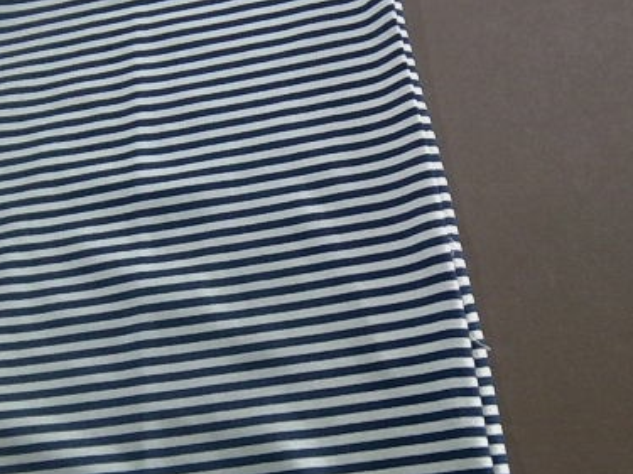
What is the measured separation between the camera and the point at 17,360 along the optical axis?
0.293 m

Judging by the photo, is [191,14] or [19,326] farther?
[191,14]

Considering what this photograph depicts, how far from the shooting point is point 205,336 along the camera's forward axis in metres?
0.278

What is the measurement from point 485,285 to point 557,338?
0.099 feet

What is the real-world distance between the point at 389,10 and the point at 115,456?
0.189m

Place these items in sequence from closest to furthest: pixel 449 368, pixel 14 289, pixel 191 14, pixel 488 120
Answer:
pixel 449 368 < pixel 488 120 < pixel 14 289 < pixel 191 14

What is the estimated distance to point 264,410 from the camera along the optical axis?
265mm

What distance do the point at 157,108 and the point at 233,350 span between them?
0.103 meters

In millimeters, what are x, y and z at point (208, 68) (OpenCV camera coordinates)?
(-42, -66, 316)

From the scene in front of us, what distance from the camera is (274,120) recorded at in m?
0.301

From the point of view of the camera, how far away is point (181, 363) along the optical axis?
27.7 centimetres

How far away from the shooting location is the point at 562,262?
0.844 feet

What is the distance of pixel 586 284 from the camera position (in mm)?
253

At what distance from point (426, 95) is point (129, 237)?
0.122 meters

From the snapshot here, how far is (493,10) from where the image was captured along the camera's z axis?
0.295 meters

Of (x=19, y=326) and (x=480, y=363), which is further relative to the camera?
(x=19, y=326)

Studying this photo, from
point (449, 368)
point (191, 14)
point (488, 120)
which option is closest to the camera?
point (449, 368)

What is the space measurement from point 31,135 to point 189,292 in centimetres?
9.7

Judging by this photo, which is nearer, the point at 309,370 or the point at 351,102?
the point at 309,370

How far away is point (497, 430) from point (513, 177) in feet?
0.292

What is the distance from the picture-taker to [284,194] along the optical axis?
29.0 centimetres

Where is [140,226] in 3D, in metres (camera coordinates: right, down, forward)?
(-0.064, -0.004, 0.299)

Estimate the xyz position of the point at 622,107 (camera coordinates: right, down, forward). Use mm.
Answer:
(108, -46, 269)
